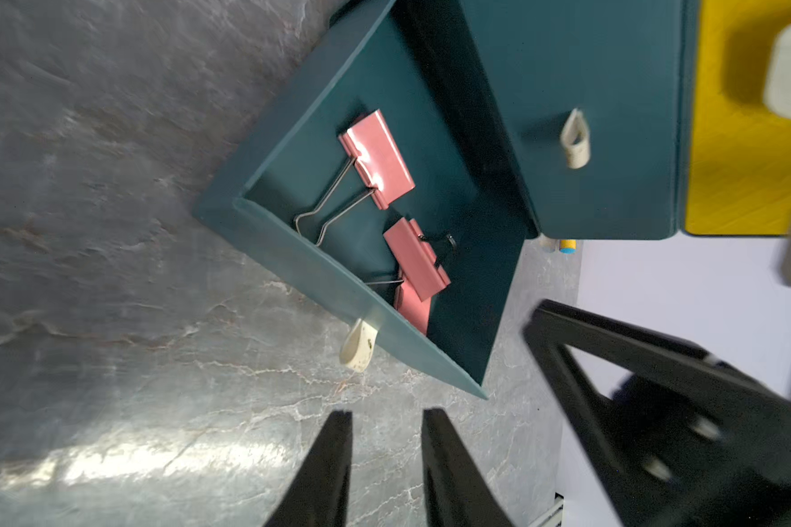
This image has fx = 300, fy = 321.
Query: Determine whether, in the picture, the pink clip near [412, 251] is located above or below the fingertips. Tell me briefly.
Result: The pink clip near [412, 251] appears above the fingertips in the picture.
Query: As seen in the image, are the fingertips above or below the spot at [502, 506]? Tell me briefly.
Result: In the image, the fingertips are above the spot at [502, 506].
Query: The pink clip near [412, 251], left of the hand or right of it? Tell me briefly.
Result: From what I can see, right.
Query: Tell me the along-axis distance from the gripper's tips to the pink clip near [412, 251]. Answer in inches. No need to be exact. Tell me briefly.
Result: Around 5 inches forward.
